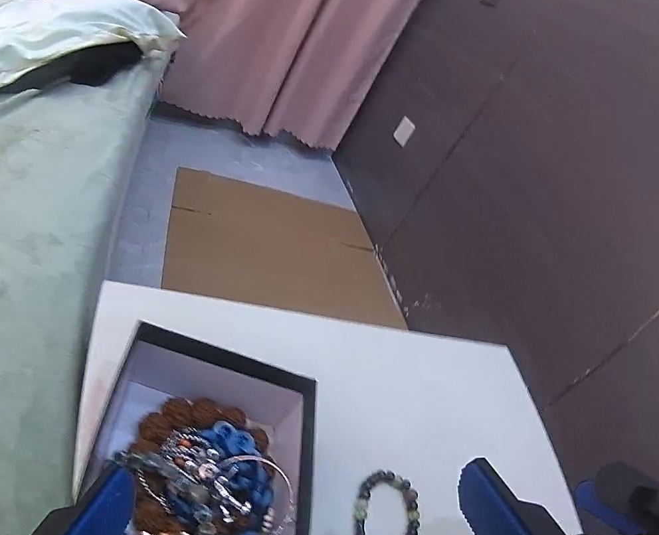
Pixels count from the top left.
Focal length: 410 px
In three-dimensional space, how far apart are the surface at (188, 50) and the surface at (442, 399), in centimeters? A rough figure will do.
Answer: I get 150 centimeters.
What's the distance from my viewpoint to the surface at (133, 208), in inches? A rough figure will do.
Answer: Depth: 42 inches.
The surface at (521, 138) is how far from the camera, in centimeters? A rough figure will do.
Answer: The depth is 94 centimeters.
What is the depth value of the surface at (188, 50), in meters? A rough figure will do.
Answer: Close to 1.33 meters.
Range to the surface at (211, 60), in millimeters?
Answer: Its depth is about 1375 millimeters.
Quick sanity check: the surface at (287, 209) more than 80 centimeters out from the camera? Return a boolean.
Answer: true
